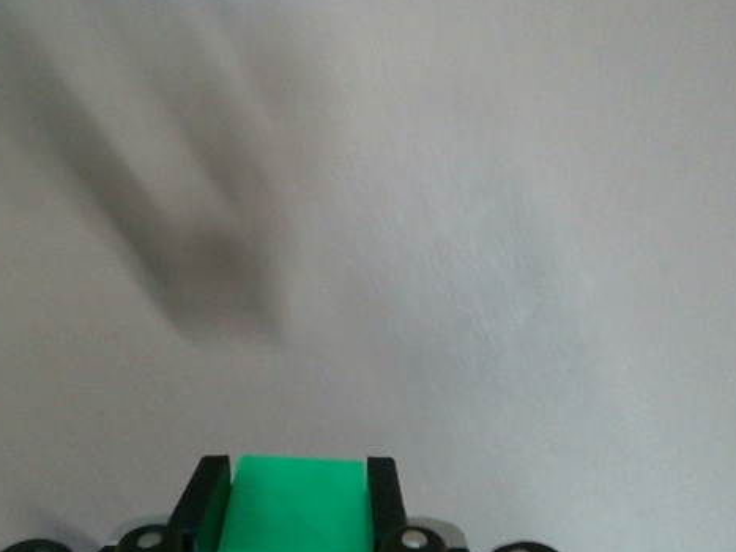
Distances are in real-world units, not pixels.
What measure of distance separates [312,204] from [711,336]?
0.151m

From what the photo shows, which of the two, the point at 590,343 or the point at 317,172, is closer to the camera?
the point at 317,172

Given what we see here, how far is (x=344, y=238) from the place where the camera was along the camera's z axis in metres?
0.194

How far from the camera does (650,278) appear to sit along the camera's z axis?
21.0 centimetres

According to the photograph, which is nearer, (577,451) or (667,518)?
(577,451)

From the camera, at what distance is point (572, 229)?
19.9cm

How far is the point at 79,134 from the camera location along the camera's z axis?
0.172 meters

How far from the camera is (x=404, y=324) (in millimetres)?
210

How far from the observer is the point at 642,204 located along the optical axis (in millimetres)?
197

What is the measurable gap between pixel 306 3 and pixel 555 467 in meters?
0.195

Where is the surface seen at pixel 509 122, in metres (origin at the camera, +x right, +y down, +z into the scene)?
(0.041, -0.045, 0.181)

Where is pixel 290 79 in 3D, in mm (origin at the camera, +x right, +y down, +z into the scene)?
(-22, -55, 170)

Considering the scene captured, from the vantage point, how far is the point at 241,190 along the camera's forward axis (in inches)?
7.23

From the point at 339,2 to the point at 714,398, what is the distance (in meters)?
0.198

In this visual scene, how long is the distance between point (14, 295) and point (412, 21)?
0.151 meters

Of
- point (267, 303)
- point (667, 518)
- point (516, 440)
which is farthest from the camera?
point (667, 518)

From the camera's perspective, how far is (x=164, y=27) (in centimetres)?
16.1

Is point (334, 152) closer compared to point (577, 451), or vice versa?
point (334, 152)

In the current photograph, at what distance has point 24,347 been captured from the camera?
0.666 feet

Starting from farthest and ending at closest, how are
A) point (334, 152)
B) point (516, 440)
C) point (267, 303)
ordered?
point (516, 440) > point (267, 303) > point (334, 152)

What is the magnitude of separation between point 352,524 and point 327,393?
82 mm

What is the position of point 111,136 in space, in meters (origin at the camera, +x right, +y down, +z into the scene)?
(-0.074, -0.040, 0.173)

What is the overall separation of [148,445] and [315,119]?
139mm
